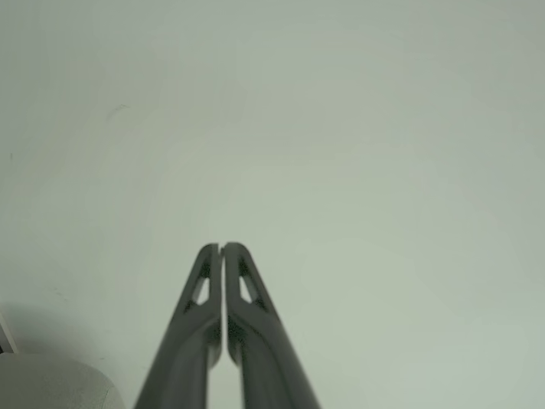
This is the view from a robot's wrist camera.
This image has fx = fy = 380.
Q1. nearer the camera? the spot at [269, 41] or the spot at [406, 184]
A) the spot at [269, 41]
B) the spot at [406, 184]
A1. A) the spot at [269, 41]

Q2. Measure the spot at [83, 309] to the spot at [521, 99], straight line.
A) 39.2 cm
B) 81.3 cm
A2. B) 81.3 cm

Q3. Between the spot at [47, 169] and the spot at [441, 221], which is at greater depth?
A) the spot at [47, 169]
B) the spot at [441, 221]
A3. B) the spot at [441, 221]

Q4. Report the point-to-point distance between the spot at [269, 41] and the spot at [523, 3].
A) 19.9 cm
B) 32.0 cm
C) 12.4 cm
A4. B) 32.0 cm

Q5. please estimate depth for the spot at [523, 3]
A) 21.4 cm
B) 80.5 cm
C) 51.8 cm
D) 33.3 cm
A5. C) 51.8 cm

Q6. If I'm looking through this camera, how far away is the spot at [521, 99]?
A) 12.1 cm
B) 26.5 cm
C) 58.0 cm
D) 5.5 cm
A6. C) 58.0 cm

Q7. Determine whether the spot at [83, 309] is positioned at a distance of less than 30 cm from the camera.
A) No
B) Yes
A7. A) No

